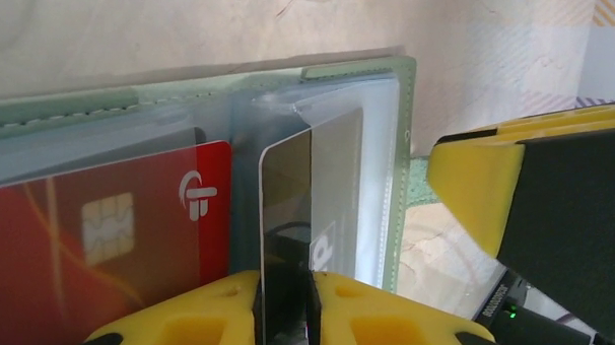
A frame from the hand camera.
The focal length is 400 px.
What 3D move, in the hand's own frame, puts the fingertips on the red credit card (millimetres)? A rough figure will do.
34 millimetres left, then 30 millimetres up, then 20 millimetres back
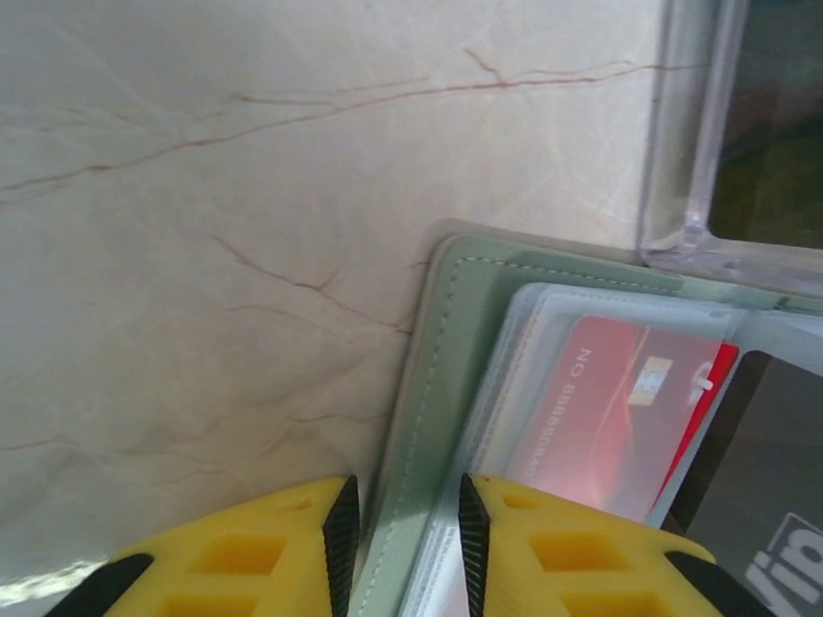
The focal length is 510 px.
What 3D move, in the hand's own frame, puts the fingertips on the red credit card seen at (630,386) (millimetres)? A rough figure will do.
44 millimetres right, then 16 millimetres up, then 14 millimetres forward
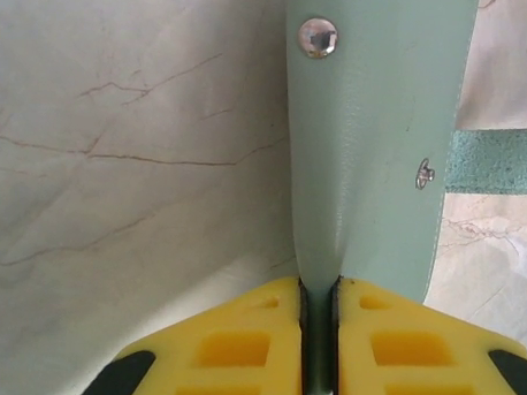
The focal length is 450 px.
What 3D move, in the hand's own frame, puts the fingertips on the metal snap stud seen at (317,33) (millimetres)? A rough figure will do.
1 millimetre left, then 54 millimetres up, then 8 millimetres forward
